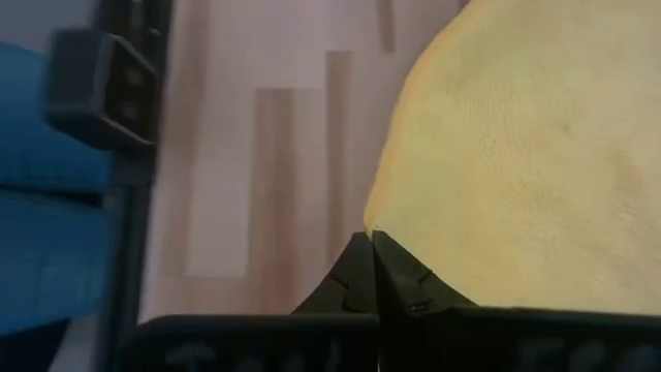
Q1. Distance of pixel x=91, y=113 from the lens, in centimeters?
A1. Estimated at 13.9 centimeters.

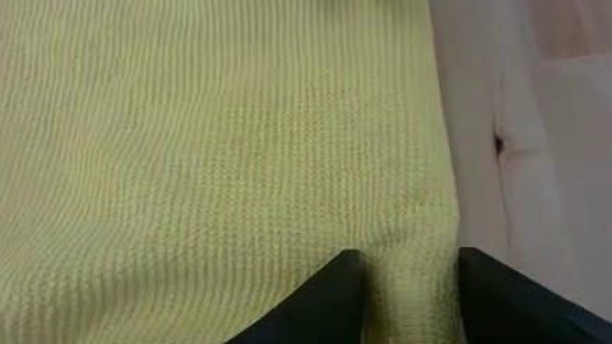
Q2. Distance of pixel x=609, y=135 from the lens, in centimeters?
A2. Estimated at 10.6 centimeters.

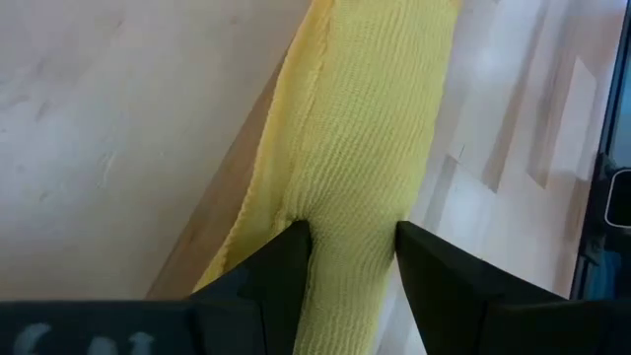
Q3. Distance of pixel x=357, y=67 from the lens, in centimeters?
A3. Estimated at 10.1 centimeters.

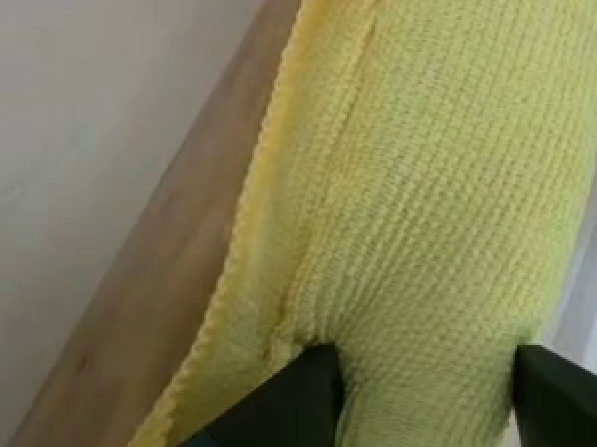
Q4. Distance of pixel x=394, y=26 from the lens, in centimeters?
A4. Estimated at 10.3 centimeters.

